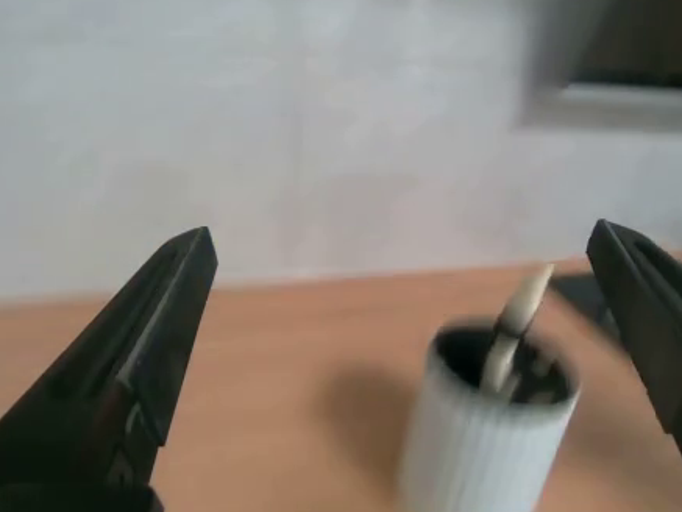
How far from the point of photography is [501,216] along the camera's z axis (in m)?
1.089

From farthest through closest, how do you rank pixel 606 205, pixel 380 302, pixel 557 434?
pixel 606 205 → pixel 380 302 → pixel 557 434

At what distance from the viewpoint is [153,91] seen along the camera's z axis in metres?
0.756

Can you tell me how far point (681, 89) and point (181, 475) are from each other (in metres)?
1.024

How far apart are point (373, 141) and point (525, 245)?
0.482 metres

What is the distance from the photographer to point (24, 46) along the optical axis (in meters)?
0.683

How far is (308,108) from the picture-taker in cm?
83.8

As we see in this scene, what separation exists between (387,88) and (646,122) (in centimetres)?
62.9

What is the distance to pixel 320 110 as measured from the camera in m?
0.846

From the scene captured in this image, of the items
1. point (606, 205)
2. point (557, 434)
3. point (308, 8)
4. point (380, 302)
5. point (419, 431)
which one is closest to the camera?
point (557, 434)

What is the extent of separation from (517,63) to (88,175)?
0.750 metres

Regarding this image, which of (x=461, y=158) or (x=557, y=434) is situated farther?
(x=461, y=158)

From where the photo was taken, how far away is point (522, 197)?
1.080m

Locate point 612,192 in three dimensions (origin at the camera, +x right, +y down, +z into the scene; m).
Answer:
(0.638, -0.149, 1.158)

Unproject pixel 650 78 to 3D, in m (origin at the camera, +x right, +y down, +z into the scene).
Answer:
(0.547, -0.314, 0.868)

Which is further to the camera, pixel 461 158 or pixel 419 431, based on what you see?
pixel 461 158

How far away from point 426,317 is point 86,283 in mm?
578

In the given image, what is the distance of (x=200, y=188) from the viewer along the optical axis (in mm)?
853

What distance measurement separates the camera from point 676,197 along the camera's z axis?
48.09 inches

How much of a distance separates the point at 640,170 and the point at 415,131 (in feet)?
1.942

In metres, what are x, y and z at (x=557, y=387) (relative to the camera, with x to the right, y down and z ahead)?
(0.200, 0.122, 0.456)

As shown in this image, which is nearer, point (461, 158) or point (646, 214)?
point (461, 158)

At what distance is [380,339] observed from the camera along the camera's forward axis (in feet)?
2.645
